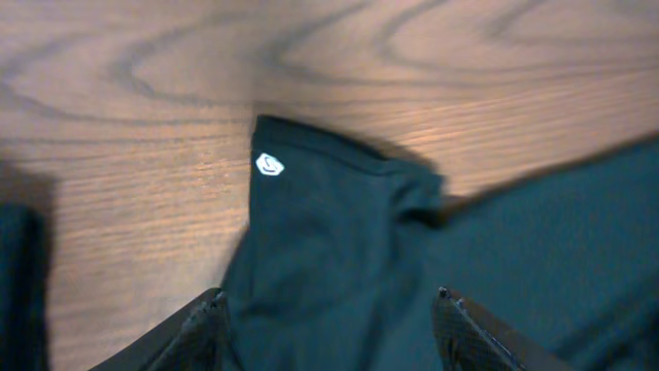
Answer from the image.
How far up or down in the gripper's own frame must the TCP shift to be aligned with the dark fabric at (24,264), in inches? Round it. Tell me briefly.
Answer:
Move the gripper 3 in down.
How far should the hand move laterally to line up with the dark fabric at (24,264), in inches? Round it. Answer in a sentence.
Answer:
Taken left-right from the claw, the dark fabric at (24,264) is located 8 in to the left.
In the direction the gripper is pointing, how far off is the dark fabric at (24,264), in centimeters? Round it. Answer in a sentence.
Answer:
Moving straight along its axis, the tool tip reaches the level of the dark fabric at (24,264) after 10 cm.
